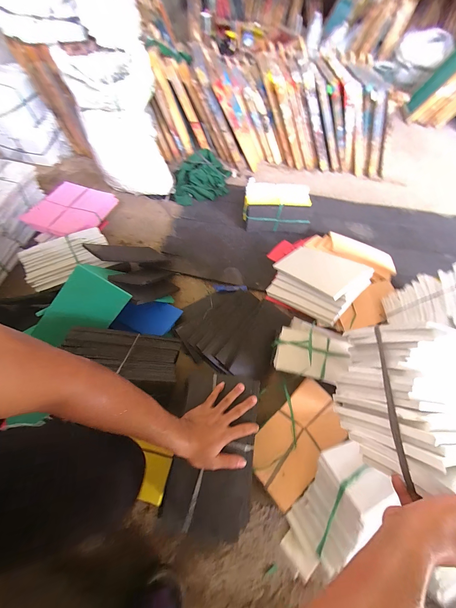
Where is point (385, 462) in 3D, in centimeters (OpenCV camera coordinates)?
(24.6, 24.8, 36.6)

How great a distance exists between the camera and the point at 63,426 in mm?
468

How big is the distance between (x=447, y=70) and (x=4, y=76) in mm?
2499

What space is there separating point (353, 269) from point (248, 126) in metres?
0.988

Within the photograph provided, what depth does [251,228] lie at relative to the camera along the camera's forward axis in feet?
3.637

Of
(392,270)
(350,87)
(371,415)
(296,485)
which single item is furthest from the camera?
(350,87)

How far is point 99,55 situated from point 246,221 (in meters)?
0.832

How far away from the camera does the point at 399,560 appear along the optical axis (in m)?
0.251

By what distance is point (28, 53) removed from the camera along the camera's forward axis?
961 millimetres

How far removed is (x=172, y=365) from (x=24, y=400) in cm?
39.4

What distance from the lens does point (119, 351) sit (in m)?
0.616

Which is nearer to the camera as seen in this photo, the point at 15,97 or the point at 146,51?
the point at 146,51

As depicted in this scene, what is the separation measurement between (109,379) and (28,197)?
1.102m

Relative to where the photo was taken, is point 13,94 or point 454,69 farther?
point 454,69

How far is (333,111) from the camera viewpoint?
115.0 cm

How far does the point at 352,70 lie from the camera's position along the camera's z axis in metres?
1.200

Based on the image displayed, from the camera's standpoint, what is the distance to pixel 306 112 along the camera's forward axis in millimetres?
1162

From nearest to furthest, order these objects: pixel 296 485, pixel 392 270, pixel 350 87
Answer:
1. pixel 296 485
2. pixel 392 270
3. pixel 350 87

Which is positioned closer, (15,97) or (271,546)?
(271,546)

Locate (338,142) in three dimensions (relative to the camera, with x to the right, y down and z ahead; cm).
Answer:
(59.8, -87.3, 126.6)

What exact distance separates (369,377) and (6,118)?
5.641ft

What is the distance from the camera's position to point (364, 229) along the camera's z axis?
1120mm

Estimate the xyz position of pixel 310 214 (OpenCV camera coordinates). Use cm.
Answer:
(37.2, -40.3, 106.1)
